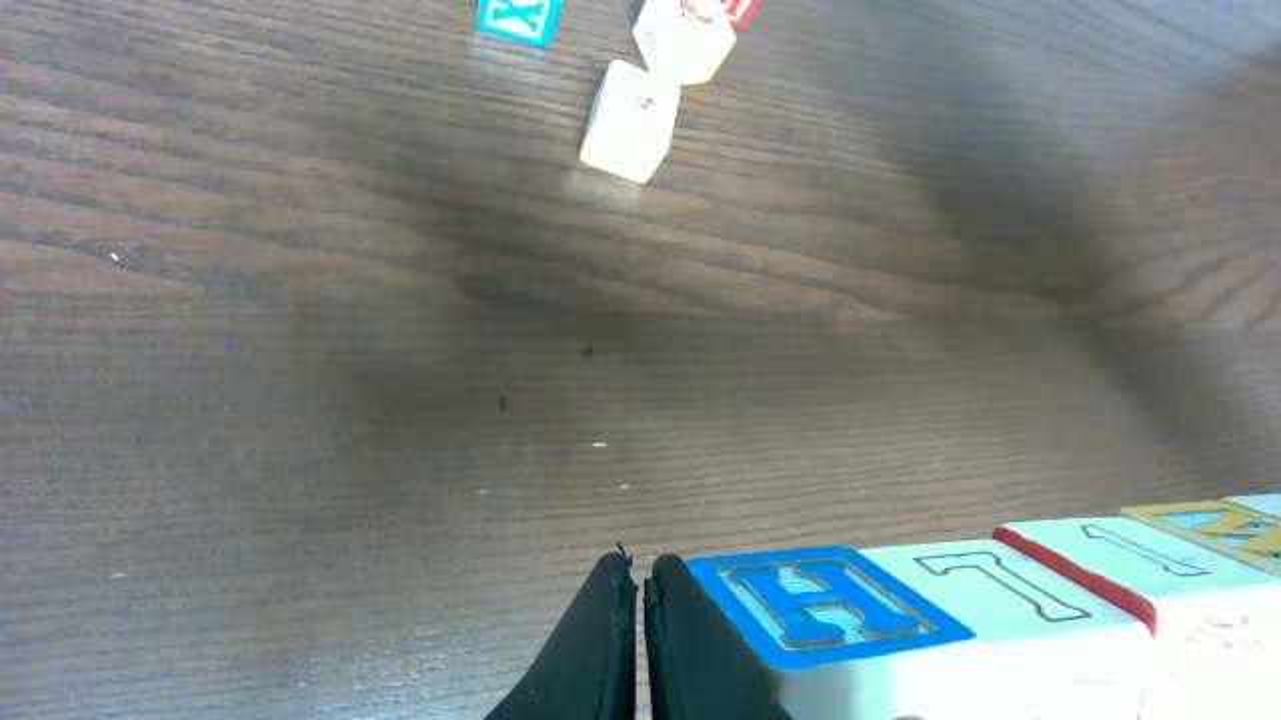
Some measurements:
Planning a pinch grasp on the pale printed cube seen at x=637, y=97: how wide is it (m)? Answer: 0.031
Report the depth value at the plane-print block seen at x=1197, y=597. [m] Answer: 0.099
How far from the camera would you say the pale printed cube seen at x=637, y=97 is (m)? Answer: 0.247
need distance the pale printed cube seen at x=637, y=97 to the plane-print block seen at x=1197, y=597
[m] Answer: 0.220
